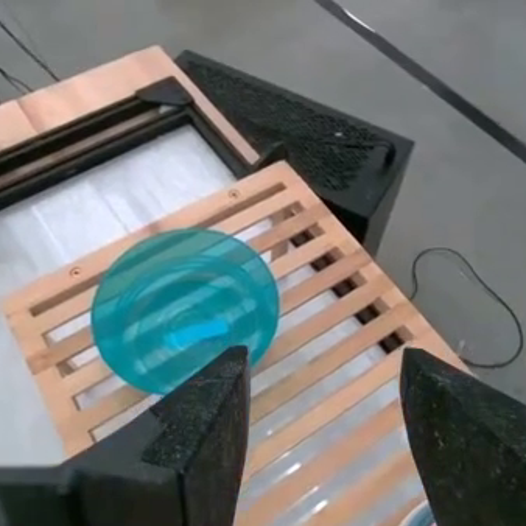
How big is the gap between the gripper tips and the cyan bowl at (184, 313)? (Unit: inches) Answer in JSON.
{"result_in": 9.5}
